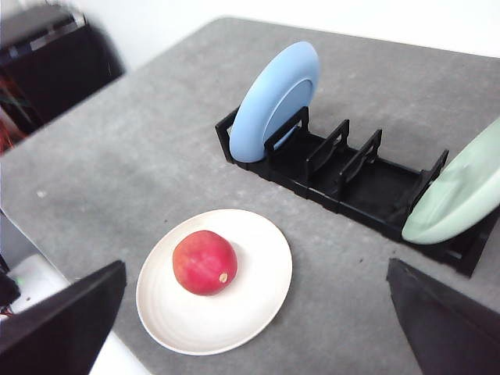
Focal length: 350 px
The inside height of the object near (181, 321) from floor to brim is 0.016 meters.
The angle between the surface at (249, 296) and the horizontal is 2 deg.
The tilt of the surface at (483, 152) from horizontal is 64 deg.
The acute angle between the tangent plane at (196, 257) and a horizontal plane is 22 deg.
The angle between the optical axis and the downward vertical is 44 deg.
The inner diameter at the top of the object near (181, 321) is 0.189 meters.
